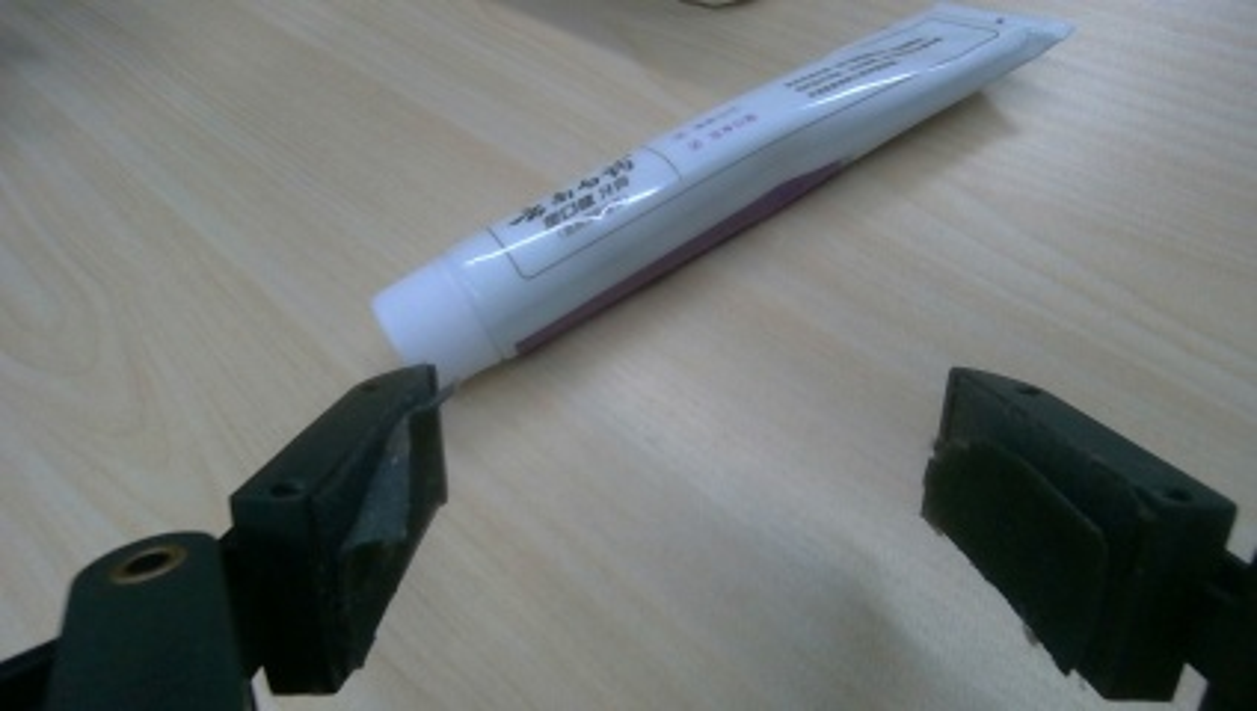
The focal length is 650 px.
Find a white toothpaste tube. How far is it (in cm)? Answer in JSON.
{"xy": [621, 226], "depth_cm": 14.9}
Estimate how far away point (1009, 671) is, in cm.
11.9
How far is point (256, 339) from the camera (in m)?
0.178
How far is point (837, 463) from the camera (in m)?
0.142
